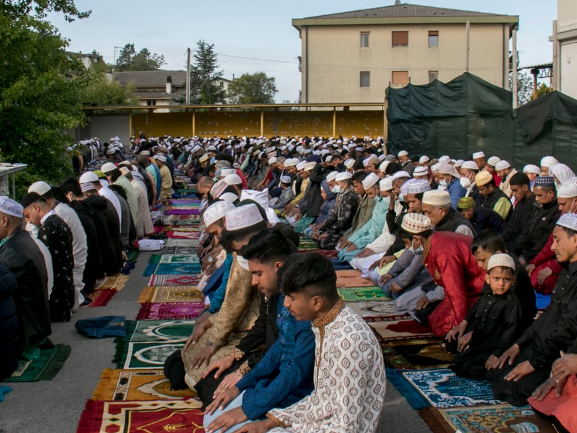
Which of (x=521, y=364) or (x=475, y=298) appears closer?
(x=521, y=364)

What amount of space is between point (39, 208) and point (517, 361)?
4.39 m

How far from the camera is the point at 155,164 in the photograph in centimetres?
1797

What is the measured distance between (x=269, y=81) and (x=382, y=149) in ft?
128

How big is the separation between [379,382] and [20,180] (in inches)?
453

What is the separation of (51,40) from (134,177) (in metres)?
3.52

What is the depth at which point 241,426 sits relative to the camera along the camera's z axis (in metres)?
3.77

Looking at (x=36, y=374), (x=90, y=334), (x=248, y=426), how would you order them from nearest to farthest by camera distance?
1. (x=248, y=426)
2. (x=36, y=374)
3. (x=90, y=334)

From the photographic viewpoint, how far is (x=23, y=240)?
5991 mm

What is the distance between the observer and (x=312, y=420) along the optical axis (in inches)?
138

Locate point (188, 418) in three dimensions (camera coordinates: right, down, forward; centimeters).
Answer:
(-57, 116, 464)

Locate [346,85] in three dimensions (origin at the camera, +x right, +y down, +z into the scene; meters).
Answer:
(2.71, -6.15, 38.58)

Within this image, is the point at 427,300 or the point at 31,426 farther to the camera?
the point at 427,300

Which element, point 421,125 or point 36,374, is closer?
point 36,374

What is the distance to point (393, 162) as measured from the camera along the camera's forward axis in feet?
41.6

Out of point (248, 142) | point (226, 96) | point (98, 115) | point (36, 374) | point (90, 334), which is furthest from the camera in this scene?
point (226, 96)

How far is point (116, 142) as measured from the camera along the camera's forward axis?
29671 millimetres

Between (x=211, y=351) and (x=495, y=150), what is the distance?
35.5 feet

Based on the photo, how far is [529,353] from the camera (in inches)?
203

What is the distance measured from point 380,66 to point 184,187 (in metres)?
20.2

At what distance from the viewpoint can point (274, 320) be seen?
14.2 feet

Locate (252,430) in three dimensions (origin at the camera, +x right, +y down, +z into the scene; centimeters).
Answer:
(-16, 96, 365)

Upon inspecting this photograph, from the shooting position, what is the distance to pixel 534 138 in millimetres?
12969
